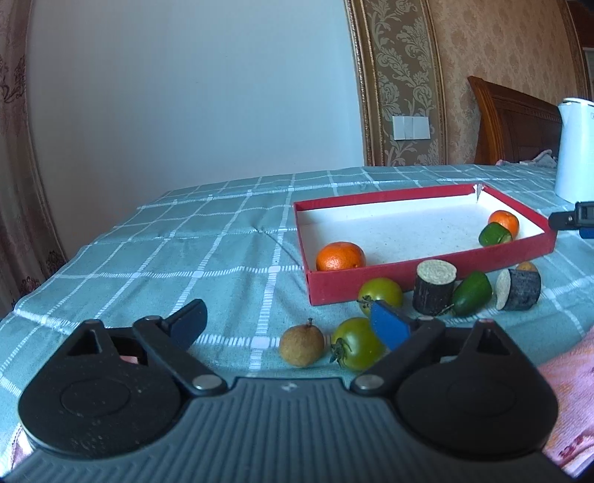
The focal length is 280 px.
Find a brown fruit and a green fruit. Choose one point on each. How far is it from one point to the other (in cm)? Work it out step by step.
Brown fruit: at (301, 346), depth ≈ 16.4 cm
Green fruit: at (472, 294), depth ≈ 17.5 cm
Gap across the image ≈ 13.5 cm
Depth gap = 17.5 - 16.4 = 1.1 cm
Distance = sqrt(gap across the image^2 + depth gap^2) = sqrt(13.5^2 + 1.1^2) = 13.5 cm
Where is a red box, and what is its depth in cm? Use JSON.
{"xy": [388, 271], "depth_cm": 21.1}
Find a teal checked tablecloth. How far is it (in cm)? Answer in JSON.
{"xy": [185, 260], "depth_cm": 33.7}
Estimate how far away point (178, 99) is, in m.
0.80
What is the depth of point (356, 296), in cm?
22.4
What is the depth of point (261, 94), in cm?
83.9
